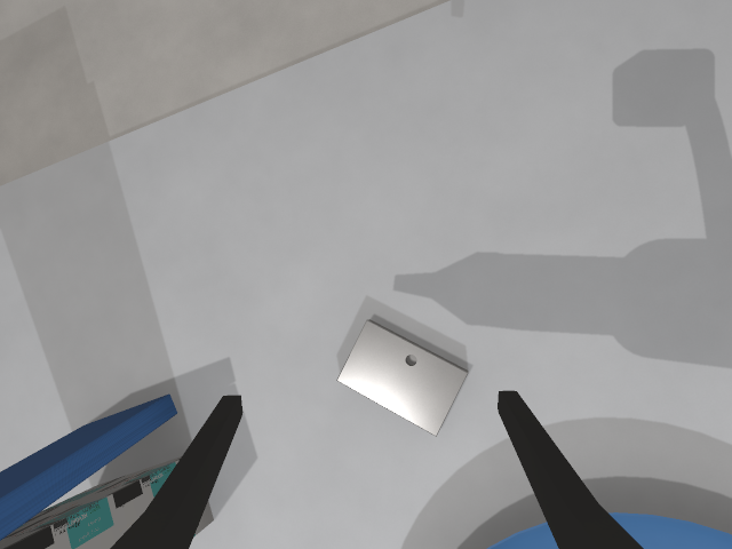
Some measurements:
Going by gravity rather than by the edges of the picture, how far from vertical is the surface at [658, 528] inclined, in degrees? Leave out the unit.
54
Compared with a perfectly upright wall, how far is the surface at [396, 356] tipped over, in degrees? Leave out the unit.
90
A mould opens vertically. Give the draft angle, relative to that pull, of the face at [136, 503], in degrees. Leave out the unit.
0
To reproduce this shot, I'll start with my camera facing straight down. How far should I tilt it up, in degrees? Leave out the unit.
12
